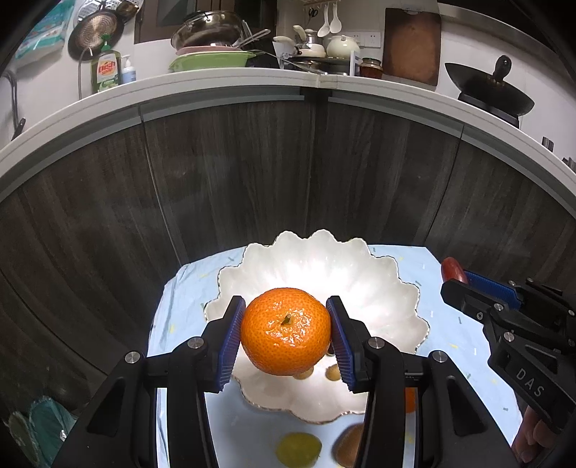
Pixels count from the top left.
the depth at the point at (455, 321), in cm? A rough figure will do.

29

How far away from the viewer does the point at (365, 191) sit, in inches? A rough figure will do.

21

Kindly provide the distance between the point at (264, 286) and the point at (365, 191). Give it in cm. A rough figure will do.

37

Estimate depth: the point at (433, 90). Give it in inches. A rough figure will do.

23

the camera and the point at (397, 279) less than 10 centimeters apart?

no

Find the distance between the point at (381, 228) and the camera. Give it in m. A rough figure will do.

0.55

